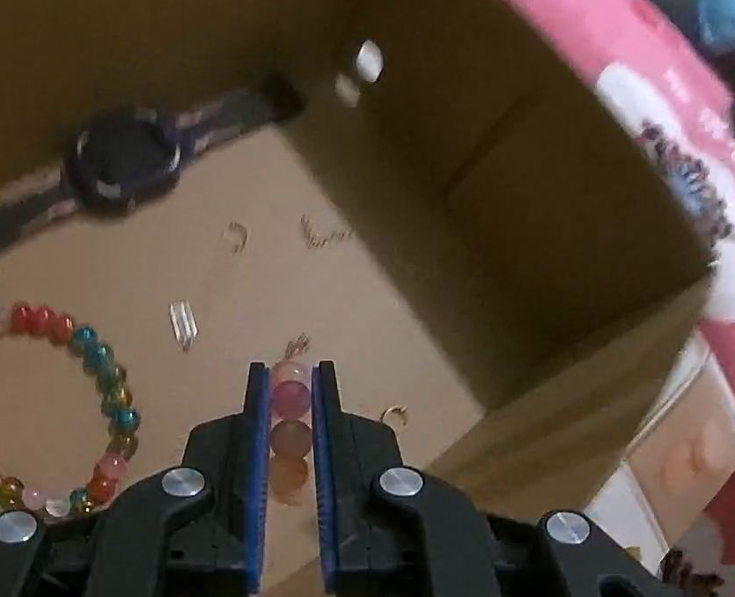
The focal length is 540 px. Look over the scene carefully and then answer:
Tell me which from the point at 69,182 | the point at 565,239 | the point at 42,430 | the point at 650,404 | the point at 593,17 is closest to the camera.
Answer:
the point at 650,404

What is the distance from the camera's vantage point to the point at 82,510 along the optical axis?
0.170m

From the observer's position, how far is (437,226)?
0.919 ft

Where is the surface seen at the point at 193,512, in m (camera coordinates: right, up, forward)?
(-0.025, -0.033, 0.074)

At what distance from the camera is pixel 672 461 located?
0.288m

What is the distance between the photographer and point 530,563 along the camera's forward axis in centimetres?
7.2

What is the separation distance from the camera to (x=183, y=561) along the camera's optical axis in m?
0.066

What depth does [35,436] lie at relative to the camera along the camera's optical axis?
0.566 ft

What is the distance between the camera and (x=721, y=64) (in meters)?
0.515

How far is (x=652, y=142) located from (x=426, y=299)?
0.799 feet

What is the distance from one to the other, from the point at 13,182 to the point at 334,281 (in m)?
0.154

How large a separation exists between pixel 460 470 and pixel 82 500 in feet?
0.474

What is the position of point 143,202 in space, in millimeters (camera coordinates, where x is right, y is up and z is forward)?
(-97, 41, 218)

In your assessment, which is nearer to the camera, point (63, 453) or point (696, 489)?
point (63, 453)

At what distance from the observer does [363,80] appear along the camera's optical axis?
0.287 m

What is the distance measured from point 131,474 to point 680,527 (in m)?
0.316

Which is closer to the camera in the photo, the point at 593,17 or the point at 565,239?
the point at 565,239

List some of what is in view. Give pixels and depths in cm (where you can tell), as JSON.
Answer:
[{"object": "pink bead string", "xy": [290, 423]}, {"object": "cardboard box", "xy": [553, 233], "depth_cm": 24.7}]
